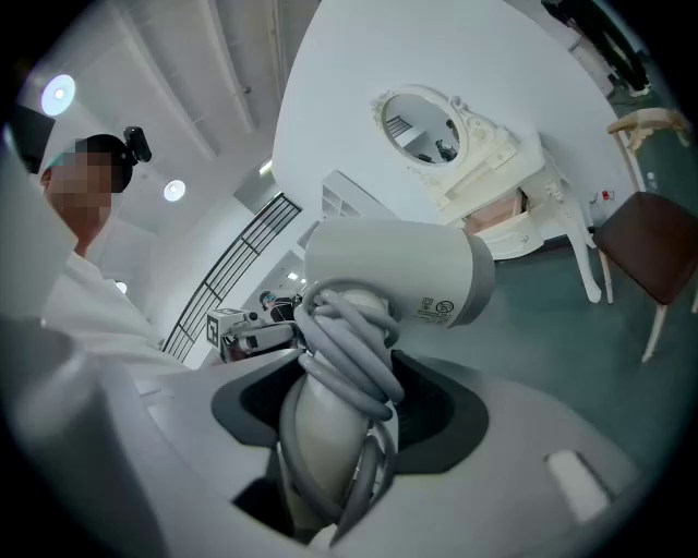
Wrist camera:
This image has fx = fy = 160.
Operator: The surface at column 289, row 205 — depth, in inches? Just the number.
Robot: 161.3
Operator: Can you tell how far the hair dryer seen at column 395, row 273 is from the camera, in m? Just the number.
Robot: 0.100
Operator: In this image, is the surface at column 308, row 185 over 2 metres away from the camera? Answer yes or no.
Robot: Yes.
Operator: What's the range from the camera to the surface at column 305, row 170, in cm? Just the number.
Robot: 232.0
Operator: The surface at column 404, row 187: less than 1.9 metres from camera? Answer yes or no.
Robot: Yes.
